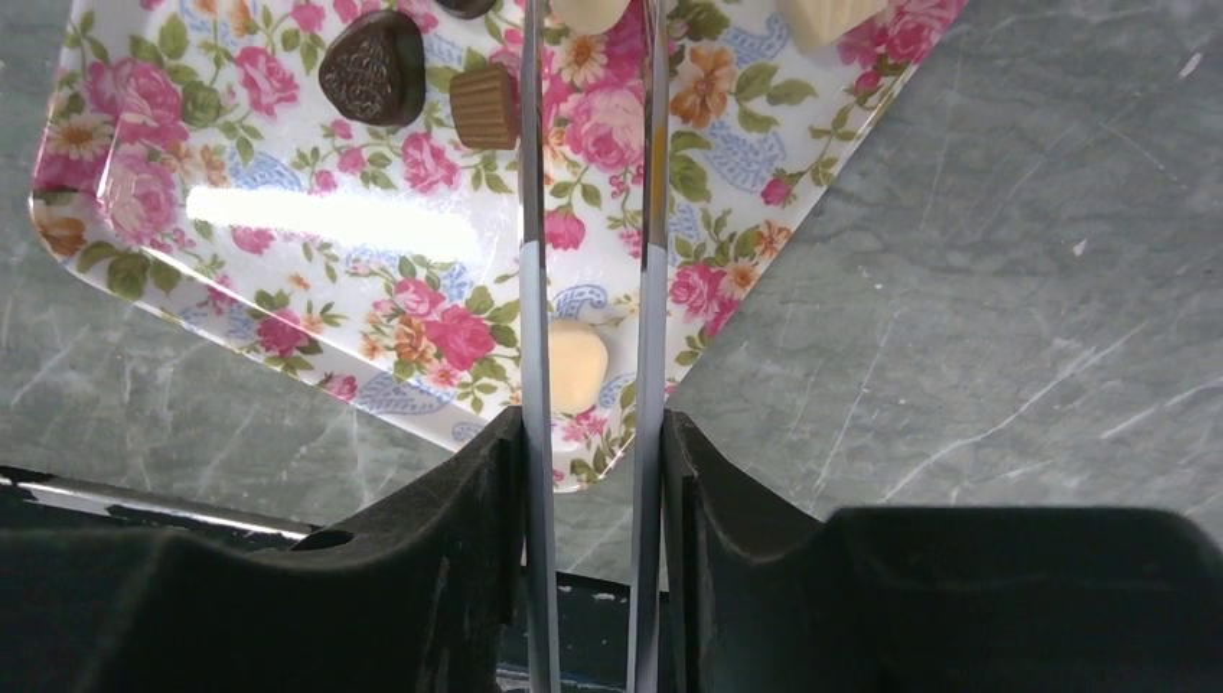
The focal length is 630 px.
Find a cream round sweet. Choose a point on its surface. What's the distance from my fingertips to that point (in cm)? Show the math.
Where the fingertips would meet: at (598, 422), depth ≈ 14.9 cm
Cream round sweet: at (574, 345), depth ≈ 22.3 cm
Forward = object depth − fingertip depth = 22.3 − 14.9 = 7.4 cm
Right of the fingertips ≈ -1.1 cm
Down from the fingertips ≈ -1.8 cm
Total distance = √(forward² + right² + down²) = √(7.4² + (-1.1)² + (-1.8)²) = 7.7 cm
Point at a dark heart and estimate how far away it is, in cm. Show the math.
Position in the image: (371, 71)
Opposite edges: (319, 68), (423, 68)
Size in the image = 423 − 319 = 104 px
Physical size ≈ 2.9 cm
Distance from the camera = focal length × physical size ÷ size in the image = 630 × 2.9 ÷ 104 = 17.6 cm
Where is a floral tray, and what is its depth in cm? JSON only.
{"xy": [307, 231], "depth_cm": 21.5}
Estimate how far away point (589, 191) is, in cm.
21.5
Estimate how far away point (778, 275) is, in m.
0.24
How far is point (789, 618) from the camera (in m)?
0.05
